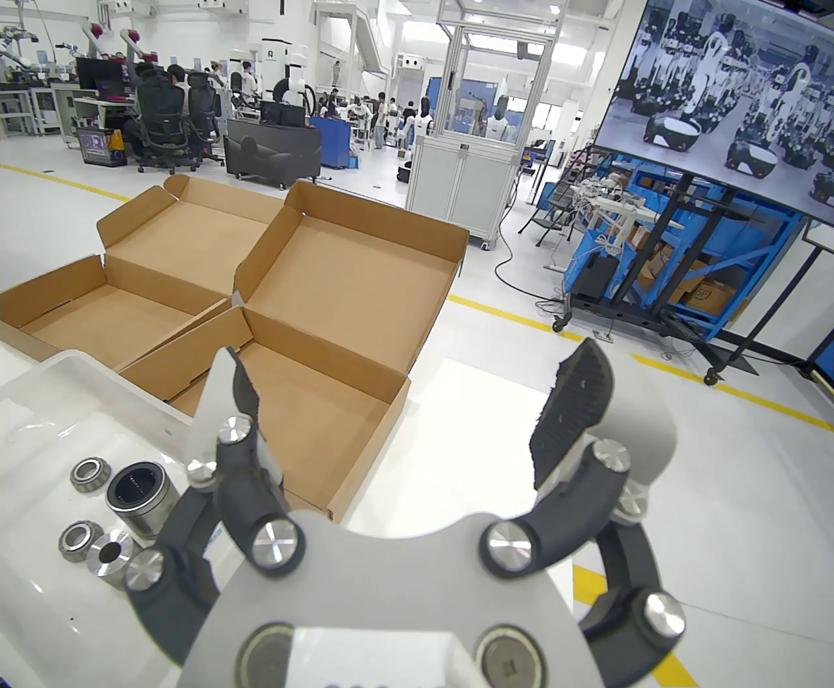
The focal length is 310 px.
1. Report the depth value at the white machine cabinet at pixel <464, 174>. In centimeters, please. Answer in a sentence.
Measured from the camera, the white machine cabinet at pixel <464, 174> is 287.0 cm away.
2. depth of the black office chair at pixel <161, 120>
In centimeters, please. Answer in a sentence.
Seen from the camera, the black office chair at pixel <161, 120> lies at a depth of 315.5 cm.
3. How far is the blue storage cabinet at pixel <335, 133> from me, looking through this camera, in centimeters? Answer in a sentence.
Looking through the camera, the blue storage cabinet at pixel <335, 133> is about 436.9 cm away.
